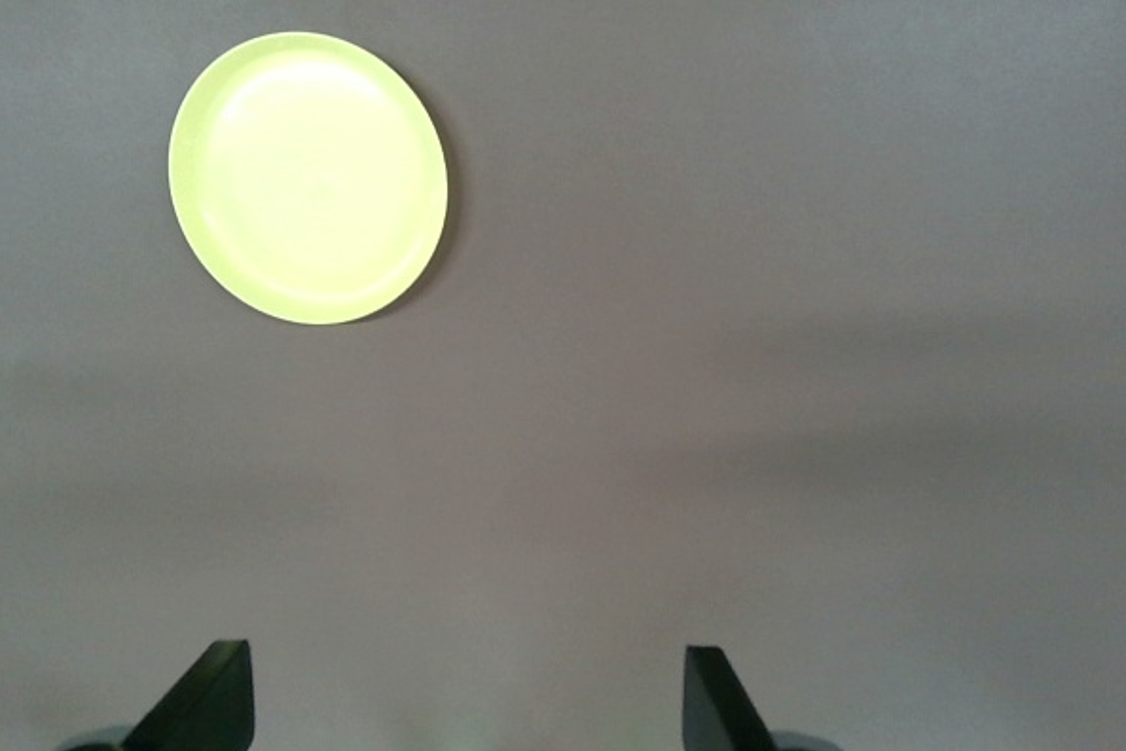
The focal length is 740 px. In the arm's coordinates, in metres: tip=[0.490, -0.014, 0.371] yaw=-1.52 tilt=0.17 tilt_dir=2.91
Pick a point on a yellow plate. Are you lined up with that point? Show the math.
Yellow plate: at (306, 156)
Where the gripper would land: (529, 335)
Offset right in the picture ≈ -0.149 m
Offset up in the picture ≈ 0.124 m
Picture right, in the arm's axes = (cos(yaw), sin(yaw)) = (cos(-1.52), sin(-1.52)) = (0.051, -0.999)
Picture up, in the arm's axes = (-sin(yaw), cos(yaw)) = (0.999, 0.051)
Move = offset right × picture right + offset up × picture up = -0.149 × (0.051, -0.999) + 0.124 × (0.999, 0.051) = (0.116, 0.155) m
Goal = tip + move = (0.490, -0.014) + (0.116, 0.155) = (0.606, 0.141) m
Length of the move = √(0.116² + 0.155²) = 0.194 m
Lined up (within 0.02 m)? 0.194 ≥ 0.02, so no
